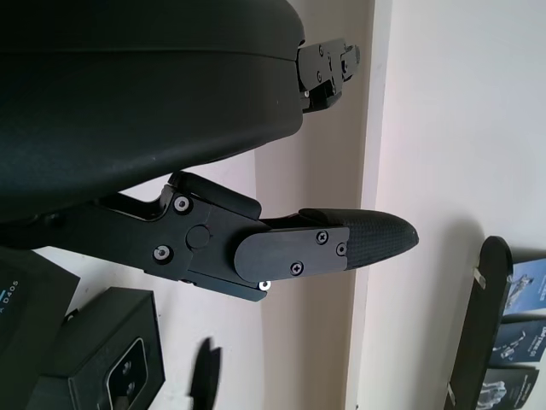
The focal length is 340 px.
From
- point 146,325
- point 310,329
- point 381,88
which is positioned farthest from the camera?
point 310,329

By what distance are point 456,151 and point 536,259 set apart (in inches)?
6.27

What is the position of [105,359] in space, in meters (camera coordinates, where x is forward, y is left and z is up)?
(0.175, 0.088, -0.083)

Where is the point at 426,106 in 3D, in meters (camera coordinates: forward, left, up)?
(0.362, -0.169, 0.103)

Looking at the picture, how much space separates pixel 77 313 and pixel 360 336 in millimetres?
337

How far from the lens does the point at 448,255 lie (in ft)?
1.354

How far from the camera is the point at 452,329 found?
445 mm

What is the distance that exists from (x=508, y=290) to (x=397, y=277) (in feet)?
0.385

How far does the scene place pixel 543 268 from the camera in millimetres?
384

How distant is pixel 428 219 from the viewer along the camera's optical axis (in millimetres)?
401

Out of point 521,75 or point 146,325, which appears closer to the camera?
point 146,325

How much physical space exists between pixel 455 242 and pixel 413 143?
13.6 centimetres

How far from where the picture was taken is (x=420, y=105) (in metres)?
0.363

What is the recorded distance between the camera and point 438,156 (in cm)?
37.7

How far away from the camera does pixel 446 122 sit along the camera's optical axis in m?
0.366

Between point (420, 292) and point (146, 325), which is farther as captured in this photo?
point (420, 292)

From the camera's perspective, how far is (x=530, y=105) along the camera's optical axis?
0.354 m

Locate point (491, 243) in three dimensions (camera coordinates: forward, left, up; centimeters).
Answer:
(38.6, -25.6, -4.9)

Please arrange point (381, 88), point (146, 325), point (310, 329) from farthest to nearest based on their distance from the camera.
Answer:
point (310, 329), point (381, 88), point (146, 325)

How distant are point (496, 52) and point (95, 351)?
430 mm

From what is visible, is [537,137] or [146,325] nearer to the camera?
[146,325]

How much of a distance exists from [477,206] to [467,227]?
0.028 meters

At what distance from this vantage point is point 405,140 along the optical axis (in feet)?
1.230
